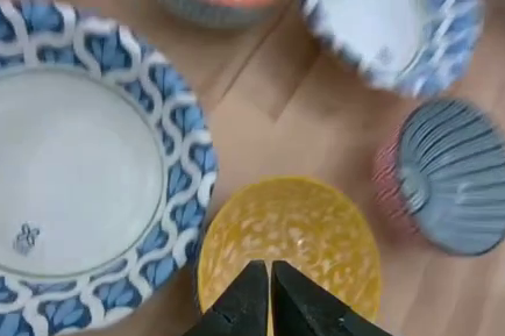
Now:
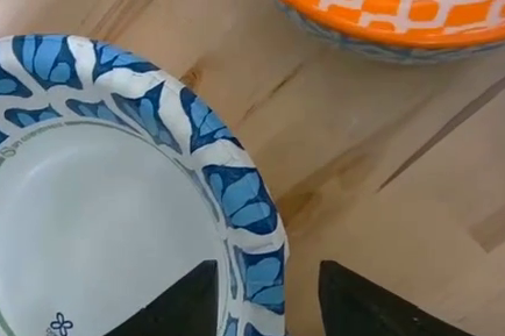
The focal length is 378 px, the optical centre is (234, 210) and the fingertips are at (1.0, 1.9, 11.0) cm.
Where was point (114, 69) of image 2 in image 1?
[89, 16]
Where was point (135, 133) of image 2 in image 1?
[83, 74]
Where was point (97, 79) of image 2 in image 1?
[78, 23]
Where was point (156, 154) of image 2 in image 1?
[106, 94]
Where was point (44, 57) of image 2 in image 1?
[39, 7]
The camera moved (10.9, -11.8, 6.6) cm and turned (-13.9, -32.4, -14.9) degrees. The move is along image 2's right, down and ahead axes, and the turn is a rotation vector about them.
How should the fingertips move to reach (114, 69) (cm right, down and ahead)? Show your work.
Same point in image 1: (89, 16)
Lens distortion: small
With the camera's turn undone = (89, 16) rotated by (13.9, 32.4, 14.9) degrees = (381, -123)
Disparity in x = 381 - 114 = 267 px
Pixels from centre = 381 - 234 = 147 px
Depth = (focal length · move right - pixels from centre · move ahead) / disparity = (378 · 10.9 - 147 · 6.6) / 267 = (4120.2 - 970.2) / 267 = 3150 / 267 = 11.8 cm
Right of the camera = (x - centre x) · depth / focal length = (114 - 234) · 11.8 / 378 = -3.7 cm
Down from the camera = (y - centre y) · depth / focal length = (69 - 210) · 11.8 / 378 = -4.4 cm
From the fingertips = (right, down, depth) - fingertips = (-3.7, -4.4, 11.8) - (1.0, 1.9, 11.0) = (-4.7, -6.3, 0.8) cm
Between the fingers? no
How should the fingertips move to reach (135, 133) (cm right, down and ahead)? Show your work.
Same point in image 1: (83, 74)
Lens distortion: small
With the camera's turn undone = (83, 74) rotated by (13.9, 32.4, 14.9) degrees = (356, -46)
Disparity in x = 356 - 135 = 221 px
Pixels from centre = 356 - 234 = 122 px
Depth = (focal length · move right - pixels from centre · move ahead) / disparity = (378 · 10.9 - 122 · 6.6) / 221 = (4120.2 - 805.2) / 221 = 3315 / 221 = 15.0 cm
Right of the camera = (x - centre x) · depth / focal length = (135 - 234) · 15.0 / 378 = -3.9 cm
Down from the camera = (y - centre y) · depth / focal length = (133 - 210) · 15.0 / 378 = -3.1 cm
From the fingertips = (right, down, depth) - fingertips = (-3.9, -3.1, 15.0) - (1.0, 1.9, 11.0) = (-4.9, -5.0, 4.0) cm
Between the fingers? no
